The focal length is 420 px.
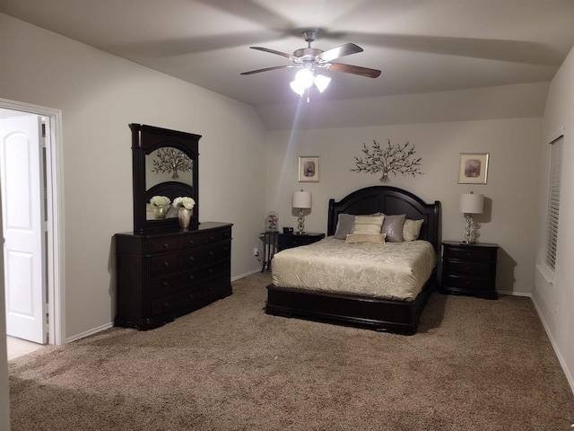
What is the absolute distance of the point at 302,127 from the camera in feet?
22.2

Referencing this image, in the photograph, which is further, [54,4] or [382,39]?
[382,39]

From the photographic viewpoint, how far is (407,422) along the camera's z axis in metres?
2.51

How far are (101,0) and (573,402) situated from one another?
4148 millimetres

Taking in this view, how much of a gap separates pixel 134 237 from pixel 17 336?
140 centimetres

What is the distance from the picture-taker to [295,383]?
118 inches

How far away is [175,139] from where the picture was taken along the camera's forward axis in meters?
4.84

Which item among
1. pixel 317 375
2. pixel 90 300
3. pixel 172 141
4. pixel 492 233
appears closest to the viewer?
pixel 317 375

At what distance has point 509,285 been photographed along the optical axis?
563 centimetres

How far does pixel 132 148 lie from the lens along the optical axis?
432 centimetres

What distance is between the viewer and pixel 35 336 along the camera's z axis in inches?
148

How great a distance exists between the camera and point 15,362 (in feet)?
10.9

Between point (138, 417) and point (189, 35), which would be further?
point (189, 35)

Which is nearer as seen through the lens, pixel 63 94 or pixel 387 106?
pixel 63 94

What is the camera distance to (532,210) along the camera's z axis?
5.52 meters

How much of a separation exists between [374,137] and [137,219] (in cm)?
370

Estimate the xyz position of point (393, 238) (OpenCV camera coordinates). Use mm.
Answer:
(1434, 309, 5609)

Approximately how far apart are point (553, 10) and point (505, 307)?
3360 millimetres

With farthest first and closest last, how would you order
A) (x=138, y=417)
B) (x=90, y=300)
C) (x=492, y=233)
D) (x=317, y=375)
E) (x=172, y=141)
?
(x=492, y=233)
(x=172, y=141)
(x=90, y=300)
(x=317, y=375)
(x=138, y=417)

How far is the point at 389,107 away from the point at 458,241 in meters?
2.12

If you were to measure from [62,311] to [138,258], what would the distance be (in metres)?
0.78

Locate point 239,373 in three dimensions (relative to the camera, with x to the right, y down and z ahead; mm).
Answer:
(-363, 1198, 3146)

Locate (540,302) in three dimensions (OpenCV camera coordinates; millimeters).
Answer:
(2817, 962, 4621)
